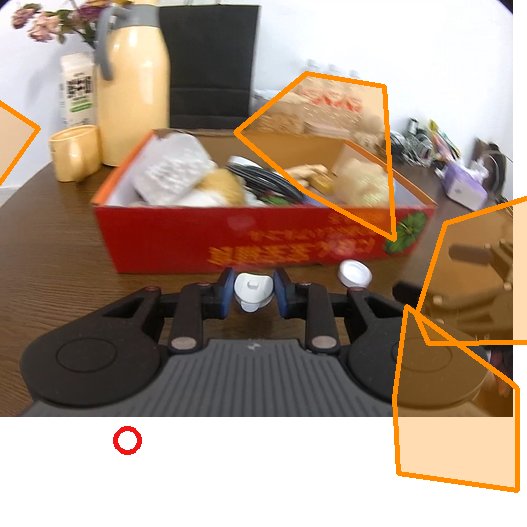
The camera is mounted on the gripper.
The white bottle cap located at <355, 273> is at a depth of 20.4 centimeters.
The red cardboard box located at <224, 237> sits 17.6 centimeters from the camera.
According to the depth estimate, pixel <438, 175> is 55.6 centimeters from the camera.
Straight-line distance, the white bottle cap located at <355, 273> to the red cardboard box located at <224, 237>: 12.5 centimeters.
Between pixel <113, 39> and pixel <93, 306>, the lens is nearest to pixel <93, 306>.
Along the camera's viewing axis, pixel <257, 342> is 6.1 centimeters out.
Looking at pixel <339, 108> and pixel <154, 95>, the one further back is pixel <339, 108>.
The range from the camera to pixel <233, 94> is 46.5 centimeters.
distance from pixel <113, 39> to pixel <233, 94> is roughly 27.7 centimeters
